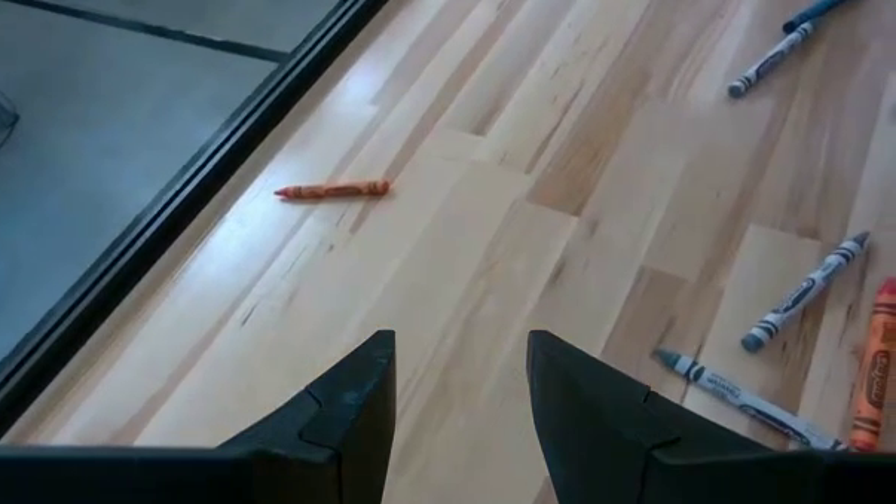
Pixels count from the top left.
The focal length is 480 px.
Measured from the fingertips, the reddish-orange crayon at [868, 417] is 21.2 cm away.
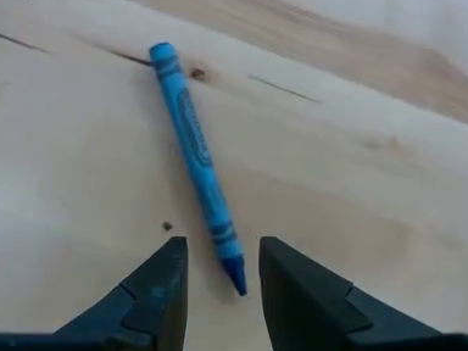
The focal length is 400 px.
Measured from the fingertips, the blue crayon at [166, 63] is 7.0 cm away.
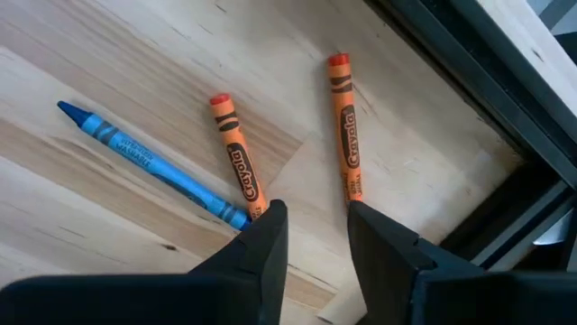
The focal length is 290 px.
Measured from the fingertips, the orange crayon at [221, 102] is 5.9 cm away.
